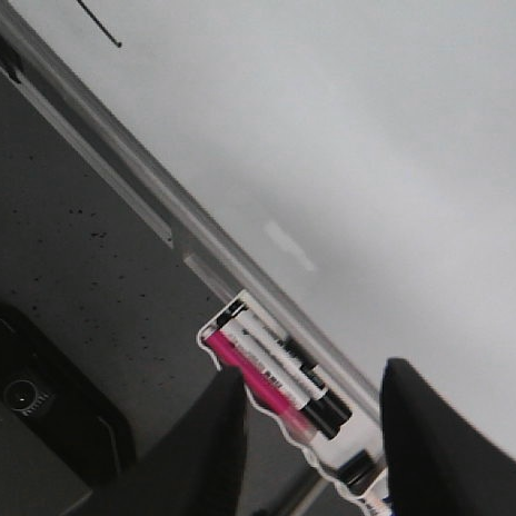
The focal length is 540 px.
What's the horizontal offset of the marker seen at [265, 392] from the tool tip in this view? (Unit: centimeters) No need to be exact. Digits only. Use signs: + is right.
-4
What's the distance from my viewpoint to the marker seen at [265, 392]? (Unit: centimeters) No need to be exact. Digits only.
48
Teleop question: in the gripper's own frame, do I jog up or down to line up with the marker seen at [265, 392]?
down
